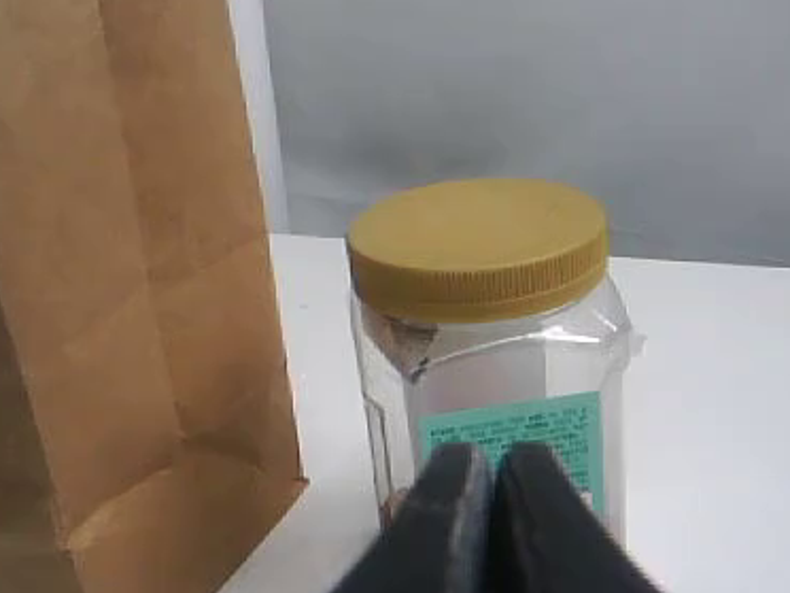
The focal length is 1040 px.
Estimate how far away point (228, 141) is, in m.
0.421
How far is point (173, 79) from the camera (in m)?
0.388
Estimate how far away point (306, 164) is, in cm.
95.4
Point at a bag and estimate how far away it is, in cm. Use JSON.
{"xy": [22, 260], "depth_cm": 33.3}
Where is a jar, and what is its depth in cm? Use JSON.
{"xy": [483, 334], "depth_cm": 34.3}
